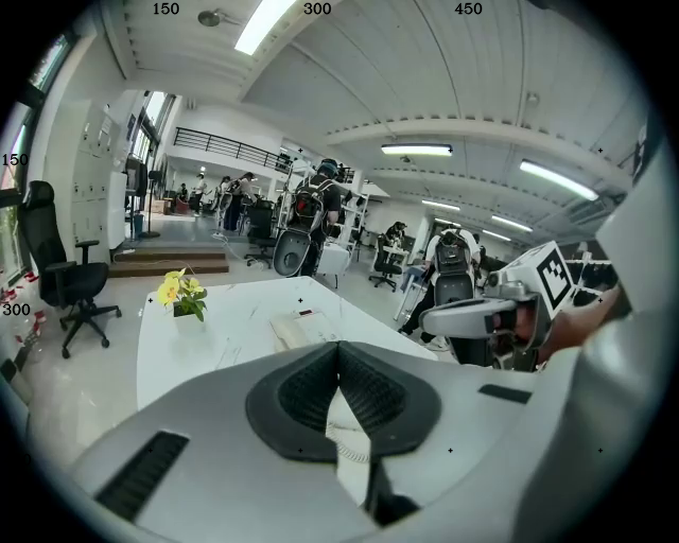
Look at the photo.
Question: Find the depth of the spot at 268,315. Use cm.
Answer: 47.5 cm.

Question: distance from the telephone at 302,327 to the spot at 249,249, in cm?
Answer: 340.3 cm.

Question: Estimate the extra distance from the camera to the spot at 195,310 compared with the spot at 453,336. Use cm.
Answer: 14.5 cm.

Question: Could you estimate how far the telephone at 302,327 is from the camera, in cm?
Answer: 38.0 cm.

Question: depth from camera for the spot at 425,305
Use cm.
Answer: 149.3 cm.

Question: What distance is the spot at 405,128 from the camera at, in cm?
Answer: 190.7 cm.

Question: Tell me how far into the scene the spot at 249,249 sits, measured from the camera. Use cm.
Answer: 320.3 cm.

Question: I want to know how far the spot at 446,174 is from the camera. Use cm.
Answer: 317.9 cm.

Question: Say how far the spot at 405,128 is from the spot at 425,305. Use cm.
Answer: 259.1 cm.

